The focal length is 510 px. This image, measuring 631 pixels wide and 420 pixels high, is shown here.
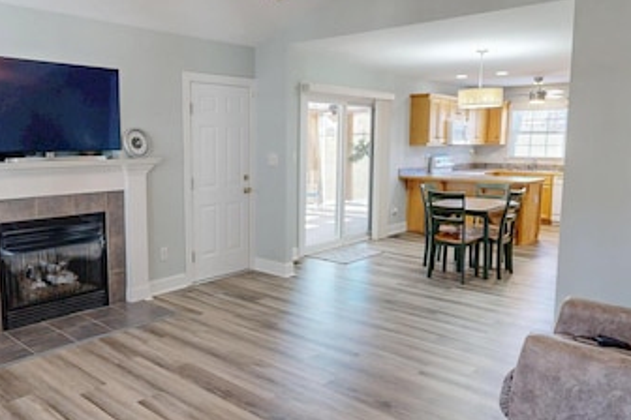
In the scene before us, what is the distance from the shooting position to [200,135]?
5144mm

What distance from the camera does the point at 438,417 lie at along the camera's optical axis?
2.88 metres

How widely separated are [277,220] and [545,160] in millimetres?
6099

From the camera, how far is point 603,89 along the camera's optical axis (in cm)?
368

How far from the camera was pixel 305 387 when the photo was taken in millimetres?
3142

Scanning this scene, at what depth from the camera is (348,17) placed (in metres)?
4.81

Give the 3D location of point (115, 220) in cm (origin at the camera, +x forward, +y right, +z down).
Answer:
(446, -182, 9)

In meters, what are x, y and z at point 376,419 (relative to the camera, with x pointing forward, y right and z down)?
(2.83, 0.31, 1.12)

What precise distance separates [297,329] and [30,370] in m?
1.93

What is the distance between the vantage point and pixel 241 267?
581cm

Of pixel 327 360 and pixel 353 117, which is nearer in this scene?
pixel 327 360

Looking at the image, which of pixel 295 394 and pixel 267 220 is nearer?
pixel 295 394

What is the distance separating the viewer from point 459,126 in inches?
353

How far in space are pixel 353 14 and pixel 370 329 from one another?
2829 mm

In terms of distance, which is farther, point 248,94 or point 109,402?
point 248,94

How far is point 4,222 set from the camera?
145 inches

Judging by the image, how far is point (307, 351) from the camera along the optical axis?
367cm

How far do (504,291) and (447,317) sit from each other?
1096 mm

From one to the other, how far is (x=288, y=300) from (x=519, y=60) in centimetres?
442

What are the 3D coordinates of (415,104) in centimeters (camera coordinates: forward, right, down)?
(815, 151, -166)

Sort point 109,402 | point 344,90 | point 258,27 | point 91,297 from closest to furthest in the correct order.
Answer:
point 109,402
point 91,297
point 258,27
point 344,90

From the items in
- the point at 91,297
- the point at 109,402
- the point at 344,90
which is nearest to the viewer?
the point at 109,402

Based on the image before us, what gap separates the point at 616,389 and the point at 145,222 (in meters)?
3.78
